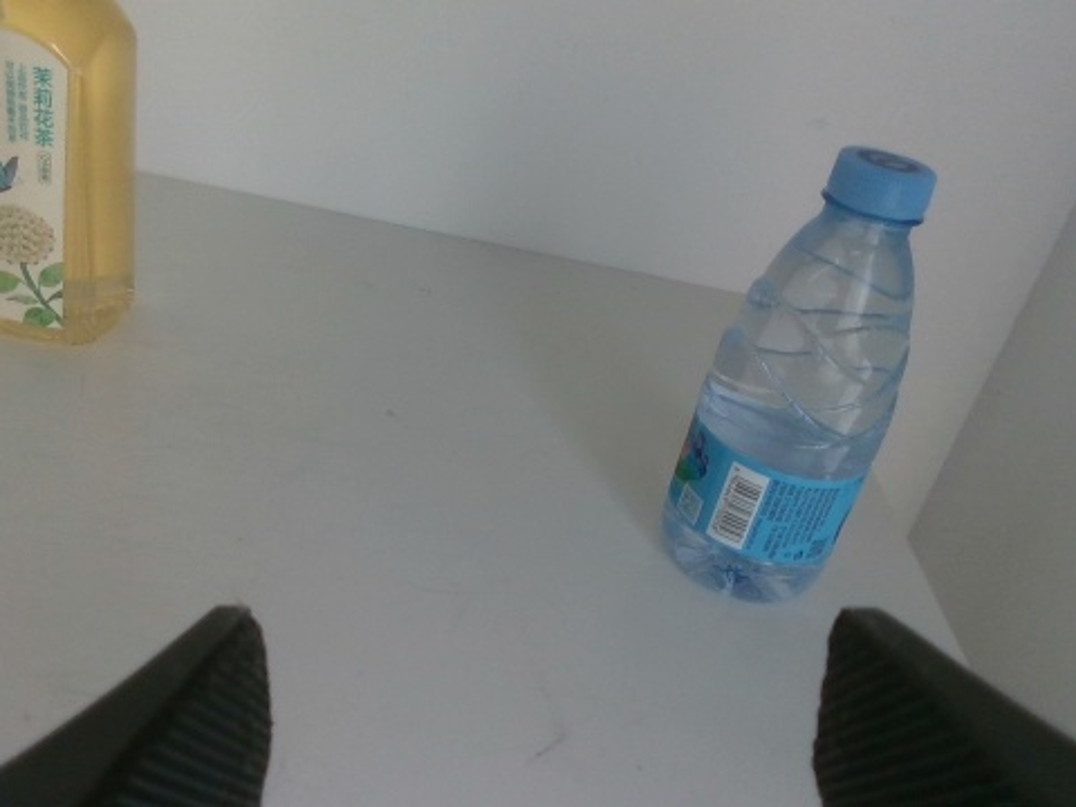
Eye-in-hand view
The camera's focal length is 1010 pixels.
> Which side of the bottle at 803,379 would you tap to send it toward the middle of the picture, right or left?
right
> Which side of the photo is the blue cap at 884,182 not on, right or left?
left
